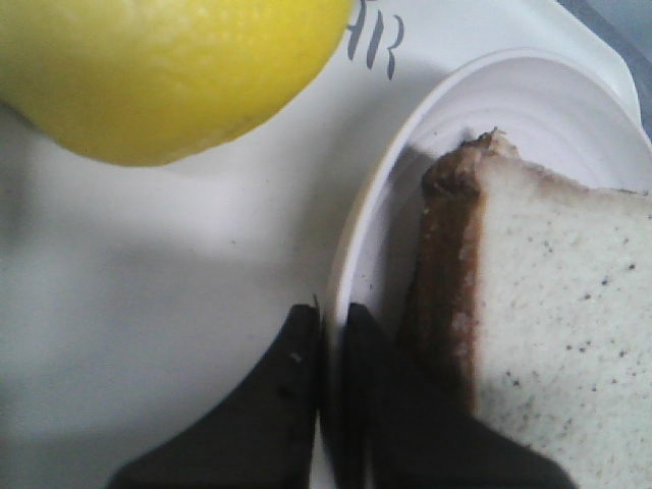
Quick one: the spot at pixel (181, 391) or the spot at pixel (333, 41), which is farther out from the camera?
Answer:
spot at pixel (181, 391)
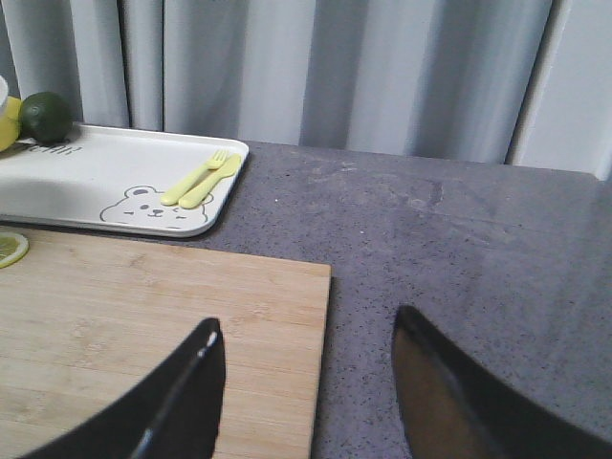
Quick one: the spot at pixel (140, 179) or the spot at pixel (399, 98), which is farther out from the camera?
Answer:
spot at pixel (399, 98)
